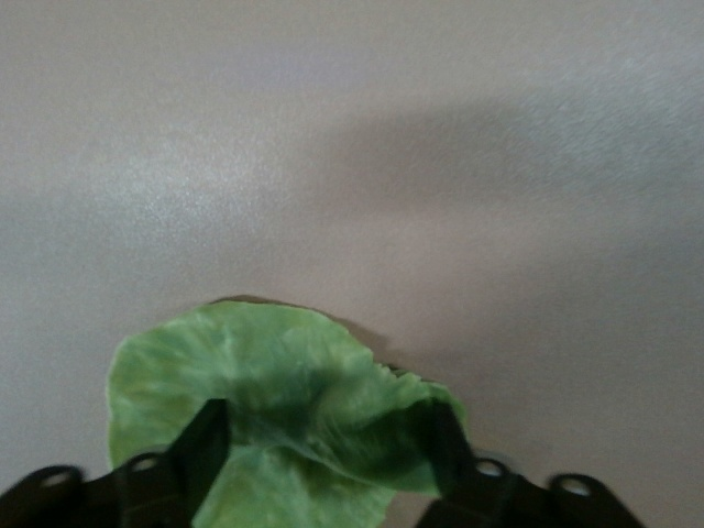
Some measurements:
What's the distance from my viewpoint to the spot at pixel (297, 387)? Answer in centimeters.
Around 13.7 centimeters.
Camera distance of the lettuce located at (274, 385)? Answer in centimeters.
The depth is 13.7 centimeters.
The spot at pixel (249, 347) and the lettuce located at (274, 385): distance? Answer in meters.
0.015 meters
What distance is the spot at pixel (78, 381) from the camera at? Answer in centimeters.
15.2 centimeters.
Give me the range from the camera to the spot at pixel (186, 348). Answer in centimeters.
Looks like 13.8 centimeters.
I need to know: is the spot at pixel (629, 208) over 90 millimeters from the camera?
yes
